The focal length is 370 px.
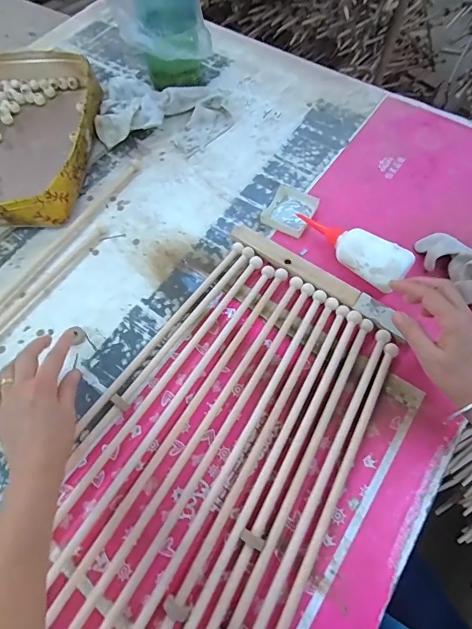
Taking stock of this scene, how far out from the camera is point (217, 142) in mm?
675

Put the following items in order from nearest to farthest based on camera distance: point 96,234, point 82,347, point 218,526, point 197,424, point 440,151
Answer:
point 218,526, point 197,424, point 82,347, point 96,234, point 440,151

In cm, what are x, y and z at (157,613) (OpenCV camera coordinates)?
(-7.9, 30.0, 36.8)

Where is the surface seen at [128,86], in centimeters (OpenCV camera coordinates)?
(-20.1, -42.5, 68.3)

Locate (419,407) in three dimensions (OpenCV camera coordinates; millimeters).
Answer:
(227, 115, 454)

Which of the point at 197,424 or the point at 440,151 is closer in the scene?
the point at 197,424

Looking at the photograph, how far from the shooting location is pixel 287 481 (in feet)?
1.382

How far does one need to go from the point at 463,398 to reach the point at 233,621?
0.322 metres

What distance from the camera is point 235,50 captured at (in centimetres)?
79.0

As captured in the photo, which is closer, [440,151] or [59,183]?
[59,183]

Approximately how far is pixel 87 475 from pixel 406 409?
0.393 metres

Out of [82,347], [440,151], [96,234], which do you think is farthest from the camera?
[440,151]

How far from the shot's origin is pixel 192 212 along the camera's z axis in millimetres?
610

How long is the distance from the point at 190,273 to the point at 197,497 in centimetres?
30.2

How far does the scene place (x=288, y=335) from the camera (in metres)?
0.502

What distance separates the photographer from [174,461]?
0.435 metres

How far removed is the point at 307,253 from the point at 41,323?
15.89 inches

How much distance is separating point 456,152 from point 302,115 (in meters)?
0.280

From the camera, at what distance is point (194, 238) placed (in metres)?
0.584

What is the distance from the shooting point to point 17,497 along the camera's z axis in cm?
32.0

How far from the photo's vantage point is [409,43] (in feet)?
4.639

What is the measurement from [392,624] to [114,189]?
704 millimetres

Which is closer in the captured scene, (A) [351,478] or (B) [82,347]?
(A) [351,478]
